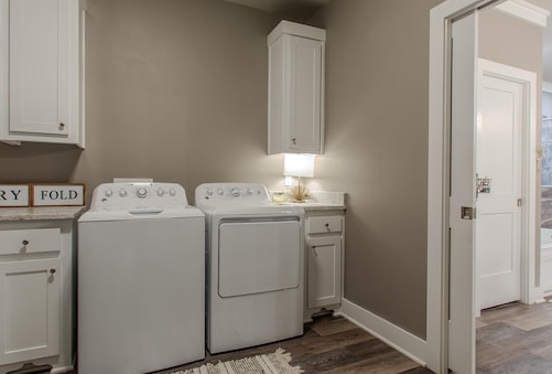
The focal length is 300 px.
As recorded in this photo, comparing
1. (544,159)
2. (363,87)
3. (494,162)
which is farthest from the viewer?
(544,159)

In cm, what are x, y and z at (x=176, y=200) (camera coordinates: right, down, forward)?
(-73, 10, 217)

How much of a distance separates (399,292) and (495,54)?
2230 mm

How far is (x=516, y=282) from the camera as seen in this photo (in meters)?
2.93

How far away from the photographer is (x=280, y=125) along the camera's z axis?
274cm

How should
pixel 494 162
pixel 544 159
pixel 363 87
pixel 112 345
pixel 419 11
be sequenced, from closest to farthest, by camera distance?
pixel 112 345 < pixel 419 11 < pixel 363 87 < pixel 494 162 < pixel 544 159

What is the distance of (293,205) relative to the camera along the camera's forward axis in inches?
92.6

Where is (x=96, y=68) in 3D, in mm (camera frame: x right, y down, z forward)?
(-1389, -909, 2267)

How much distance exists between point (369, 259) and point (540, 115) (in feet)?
7.57

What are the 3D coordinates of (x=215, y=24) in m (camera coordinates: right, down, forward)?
(-0.55, -1.45, 2.69)

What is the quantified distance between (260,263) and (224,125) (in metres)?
1.34

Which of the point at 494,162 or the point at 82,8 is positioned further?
the point at 494,162

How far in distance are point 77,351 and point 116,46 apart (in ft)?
7.03

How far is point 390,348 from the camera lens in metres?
2.05

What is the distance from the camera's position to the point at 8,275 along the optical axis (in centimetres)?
155

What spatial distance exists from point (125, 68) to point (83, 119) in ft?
1.74

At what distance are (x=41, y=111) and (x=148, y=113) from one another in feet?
2.42

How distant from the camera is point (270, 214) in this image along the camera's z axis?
207 cm

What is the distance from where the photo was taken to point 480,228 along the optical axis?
2731 mm

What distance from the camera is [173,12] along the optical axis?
2.52 metres

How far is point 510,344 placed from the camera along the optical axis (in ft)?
7.07

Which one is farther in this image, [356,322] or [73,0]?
[356,322]

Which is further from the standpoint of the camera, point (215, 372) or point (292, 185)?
point (292, 185)
